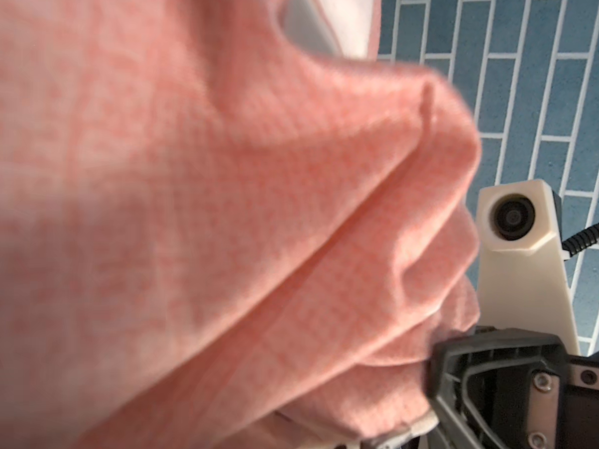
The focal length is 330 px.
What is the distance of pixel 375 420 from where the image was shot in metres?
0.080

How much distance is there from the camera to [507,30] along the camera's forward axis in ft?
1.364

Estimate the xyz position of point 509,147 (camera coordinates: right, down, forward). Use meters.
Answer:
(0.291, -0.100, 0.426)

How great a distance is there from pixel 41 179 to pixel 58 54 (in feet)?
0.046

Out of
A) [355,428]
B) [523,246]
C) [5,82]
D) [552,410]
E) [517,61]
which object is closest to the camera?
[5,82]

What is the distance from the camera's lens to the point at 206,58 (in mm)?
52

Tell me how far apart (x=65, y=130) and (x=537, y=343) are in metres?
0.149

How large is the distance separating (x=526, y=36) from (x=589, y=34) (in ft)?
0.244

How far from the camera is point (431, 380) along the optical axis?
0.280 ft

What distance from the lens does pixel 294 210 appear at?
0.177 ft

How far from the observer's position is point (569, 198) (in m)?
0.403

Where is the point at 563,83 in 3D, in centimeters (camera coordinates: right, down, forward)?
(34.4, -17.3, 39.4)

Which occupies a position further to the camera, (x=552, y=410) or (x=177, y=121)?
(x=552, y=410)

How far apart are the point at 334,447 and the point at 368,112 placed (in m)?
0.074

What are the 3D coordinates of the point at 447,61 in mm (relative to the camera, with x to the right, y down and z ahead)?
(207, -210, 449)

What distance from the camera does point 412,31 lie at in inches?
18.24

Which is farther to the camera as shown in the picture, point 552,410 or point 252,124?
point 552,410

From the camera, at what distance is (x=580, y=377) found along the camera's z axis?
11.8 cm

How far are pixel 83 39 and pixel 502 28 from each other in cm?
52.3

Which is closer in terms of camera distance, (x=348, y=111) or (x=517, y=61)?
(x=348, y=111)

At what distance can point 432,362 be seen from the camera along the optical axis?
0.088 metres

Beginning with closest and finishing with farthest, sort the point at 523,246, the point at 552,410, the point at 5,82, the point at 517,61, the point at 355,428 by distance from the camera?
the point at 5,82 < the point at 355,428 < the point at 552,410 < the point at 523,246 < the point at 517,61
